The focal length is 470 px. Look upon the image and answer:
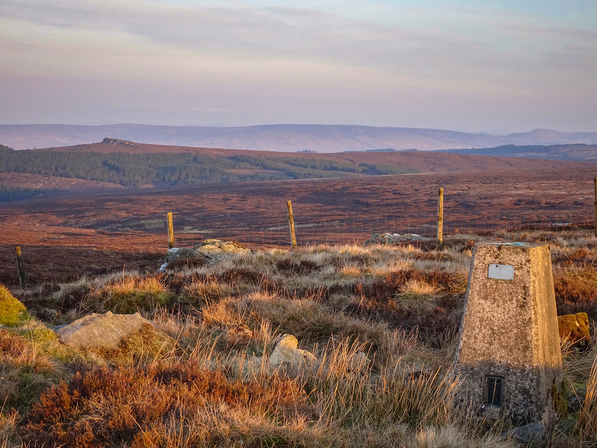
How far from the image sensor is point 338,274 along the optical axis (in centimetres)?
925

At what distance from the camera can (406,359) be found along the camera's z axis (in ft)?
15.3

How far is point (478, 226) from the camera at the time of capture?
34.7 metres

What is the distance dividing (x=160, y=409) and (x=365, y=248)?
11.0m

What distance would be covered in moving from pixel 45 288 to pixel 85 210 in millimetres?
67687

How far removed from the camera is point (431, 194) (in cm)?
6222

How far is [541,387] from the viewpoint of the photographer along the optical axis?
126 inches

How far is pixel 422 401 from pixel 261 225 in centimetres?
4434

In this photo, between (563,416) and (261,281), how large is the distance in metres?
5.46

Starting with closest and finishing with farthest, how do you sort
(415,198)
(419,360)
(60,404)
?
(60,404)
(419,360)
(415,198)

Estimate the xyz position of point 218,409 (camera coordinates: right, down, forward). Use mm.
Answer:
(-489, 1129, 2895)

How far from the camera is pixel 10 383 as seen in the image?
131 inches

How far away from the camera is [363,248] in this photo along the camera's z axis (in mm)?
13797

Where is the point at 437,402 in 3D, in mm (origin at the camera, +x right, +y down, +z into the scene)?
(976, 1251, 3324)

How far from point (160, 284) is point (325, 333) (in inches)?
132

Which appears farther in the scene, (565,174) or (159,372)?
(565,174)

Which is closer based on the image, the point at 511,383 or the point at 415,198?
the point at 511,383

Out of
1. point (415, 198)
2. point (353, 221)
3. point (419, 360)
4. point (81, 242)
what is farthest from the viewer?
point (415, 198)

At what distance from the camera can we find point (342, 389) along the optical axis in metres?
3.60

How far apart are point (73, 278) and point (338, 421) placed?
464 inches

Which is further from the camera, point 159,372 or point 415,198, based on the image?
point 415,198

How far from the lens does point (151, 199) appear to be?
78.9m

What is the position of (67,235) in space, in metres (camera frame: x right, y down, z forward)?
(-21.00, 1.03, 43.19)
